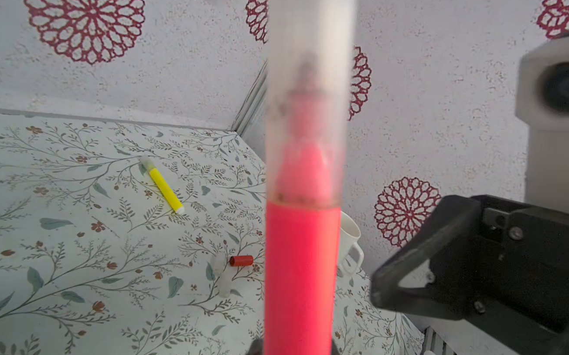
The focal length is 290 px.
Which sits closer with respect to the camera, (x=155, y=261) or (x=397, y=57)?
(x=155, y=261)

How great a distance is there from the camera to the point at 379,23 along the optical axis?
0.720 meters

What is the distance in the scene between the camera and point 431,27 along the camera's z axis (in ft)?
2.165

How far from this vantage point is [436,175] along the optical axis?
0.671m

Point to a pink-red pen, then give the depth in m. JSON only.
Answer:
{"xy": [299, 289], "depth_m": 0.058}

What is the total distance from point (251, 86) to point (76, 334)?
709 millimetres

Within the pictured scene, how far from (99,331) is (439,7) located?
812 mm

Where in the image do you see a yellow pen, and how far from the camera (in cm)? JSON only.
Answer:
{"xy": [164, 190], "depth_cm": 51.1}

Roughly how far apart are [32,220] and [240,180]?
391mm

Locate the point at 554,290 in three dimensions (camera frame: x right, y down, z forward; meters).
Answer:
(0.128, 0.050, 0.133)

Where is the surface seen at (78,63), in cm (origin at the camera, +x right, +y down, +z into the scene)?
(-35.7, -18.5, 53.0)

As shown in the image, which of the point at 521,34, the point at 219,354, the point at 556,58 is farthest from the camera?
the point at 521,34

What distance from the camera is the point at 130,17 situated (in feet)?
1.773

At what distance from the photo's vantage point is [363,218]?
769 millimetres

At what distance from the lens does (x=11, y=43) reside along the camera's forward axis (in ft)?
1.480

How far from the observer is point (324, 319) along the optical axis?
61 mm

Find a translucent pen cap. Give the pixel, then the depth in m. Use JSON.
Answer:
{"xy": [309, 63], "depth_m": 0.050}

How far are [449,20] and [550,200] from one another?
0.641 m

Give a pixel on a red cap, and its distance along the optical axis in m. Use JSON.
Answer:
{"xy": [240, 261], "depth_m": 0.482}

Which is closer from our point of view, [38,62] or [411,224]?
[38,62]

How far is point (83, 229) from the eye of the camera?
1.265ft

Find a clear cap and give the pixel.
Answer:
(225, 291)
